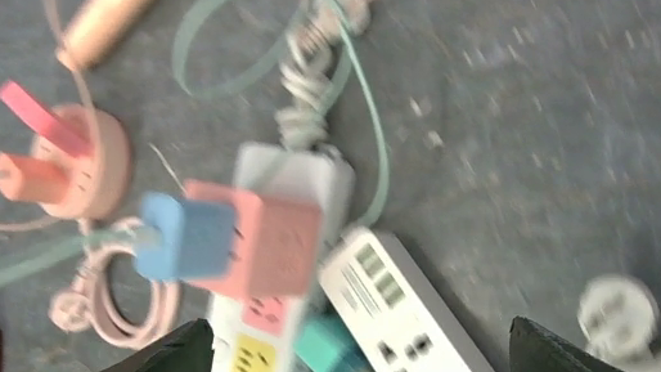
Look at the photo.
If the robot shifts sideways to the camera's left, does it go away from or toward the pink strip? Return JSON. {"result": "toward"}
Would nudging the pink strip a little to the right in the camera's view make the gap between the pink strip and the gripper smaller or larger? Return JSON. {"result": "smaller"}
